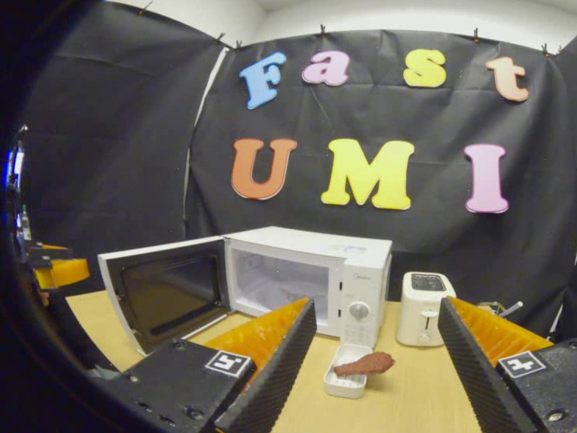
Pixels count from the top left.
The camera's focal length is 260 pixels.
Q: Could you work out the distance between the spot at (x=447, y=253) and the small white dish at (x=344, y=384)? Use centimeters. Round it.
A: 71 cm
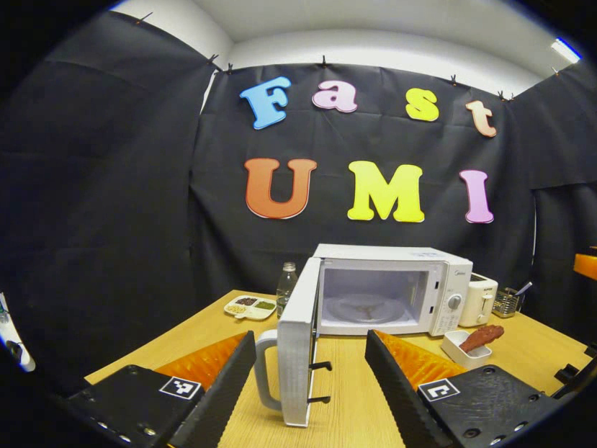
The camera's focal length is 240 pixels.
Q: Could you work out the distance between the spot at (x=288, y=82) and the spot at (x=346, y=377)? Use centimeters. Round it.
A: 141 cm
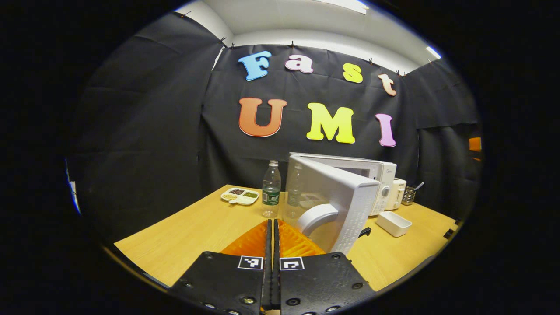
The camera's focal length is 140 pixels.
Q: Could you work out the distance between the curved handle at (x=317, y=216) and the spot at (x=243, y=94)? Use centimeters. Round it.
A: 97 cm
